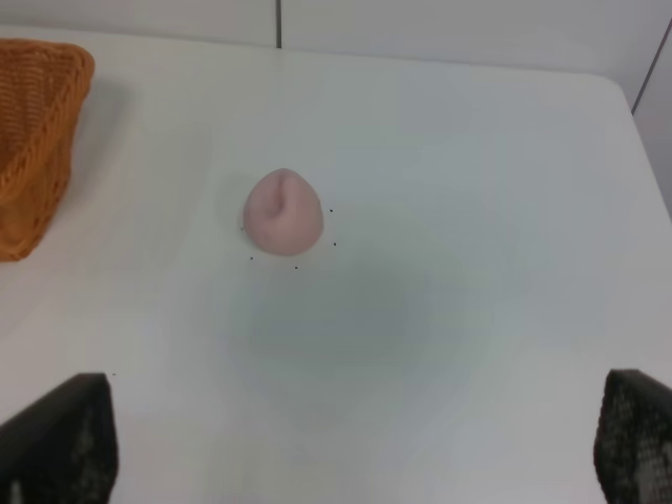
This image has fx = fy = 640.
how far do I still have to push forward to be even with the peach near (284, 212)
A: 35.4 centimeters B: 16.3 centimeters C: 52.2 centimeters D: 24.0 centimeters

A

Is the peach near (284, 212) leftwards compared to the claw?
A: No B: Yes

B

